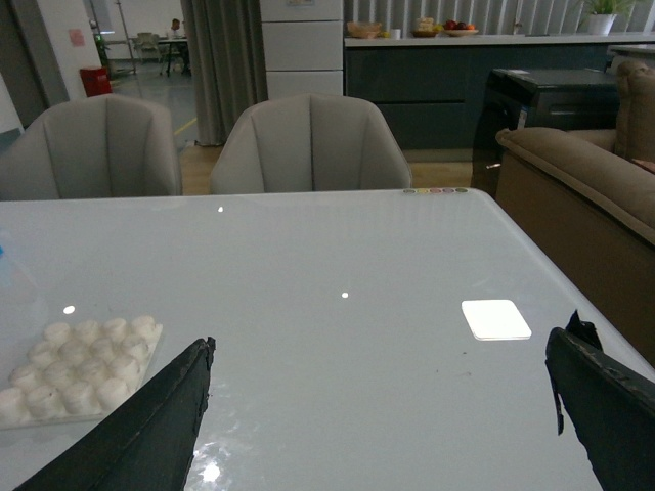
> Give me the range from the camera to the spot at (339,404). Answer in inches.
16.0
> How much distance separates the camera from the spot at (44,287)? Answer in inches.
23.4
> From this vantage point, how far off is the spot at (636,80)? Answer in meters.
1.504
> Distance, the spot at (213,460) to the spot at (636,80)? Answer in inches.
74.2
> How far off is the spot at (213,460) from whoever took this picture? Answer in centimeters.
35.4
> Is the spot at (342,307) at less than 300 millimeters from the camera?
no
